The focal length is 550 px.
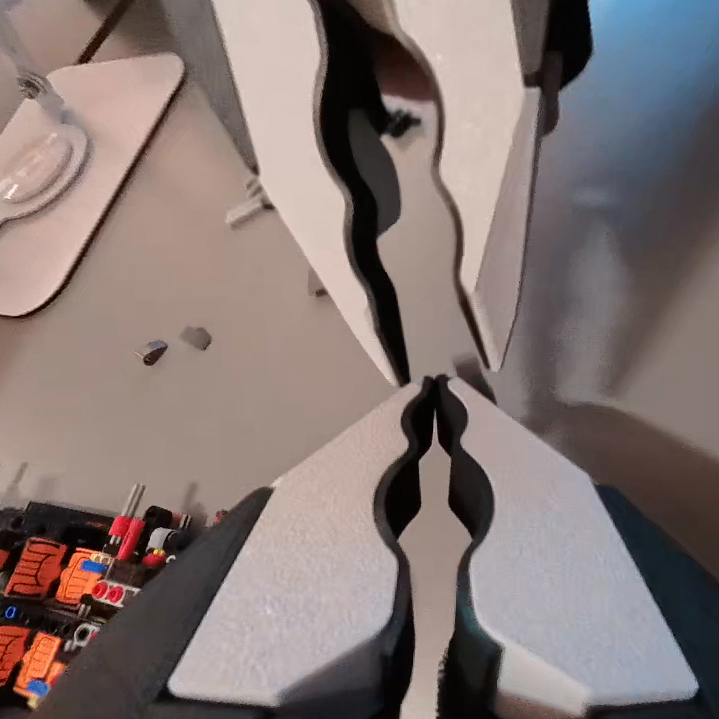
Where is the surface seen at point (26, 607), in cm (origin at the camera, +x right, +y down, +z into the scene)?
(-12.5, 9.8, 22.1)

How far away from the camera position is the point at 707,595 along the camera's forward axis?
65mm

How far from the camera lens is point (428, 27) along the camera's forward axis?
12.8 cm

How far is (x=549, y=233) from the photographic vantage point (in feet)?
0.813

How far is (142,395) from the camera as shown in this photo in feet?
1.009

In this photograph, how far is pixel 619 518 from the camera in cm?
8.0

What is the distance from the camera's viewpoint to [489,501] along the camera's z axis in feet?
0.289

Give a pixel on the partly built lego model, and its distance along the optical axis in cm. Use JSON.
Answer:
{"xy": [16, 584], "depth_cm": 23.3}

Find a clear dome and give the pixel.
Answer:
[44,187]

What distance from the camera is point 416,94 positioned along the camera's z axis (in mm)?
192

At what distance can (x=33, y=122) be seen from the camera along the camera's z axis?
503 mm
